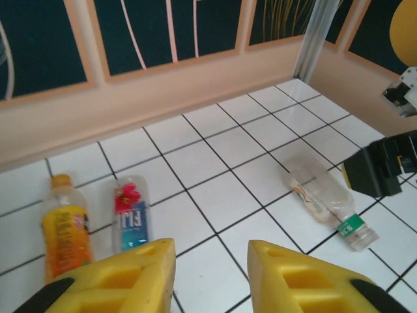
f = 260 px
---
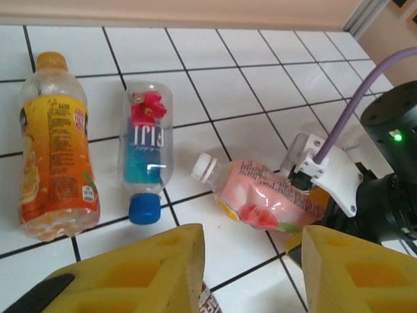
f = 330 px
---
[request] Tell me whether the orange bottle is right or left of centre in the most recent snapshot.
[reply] Left
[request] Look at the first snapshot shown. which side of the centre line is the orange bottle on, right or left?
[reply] Left
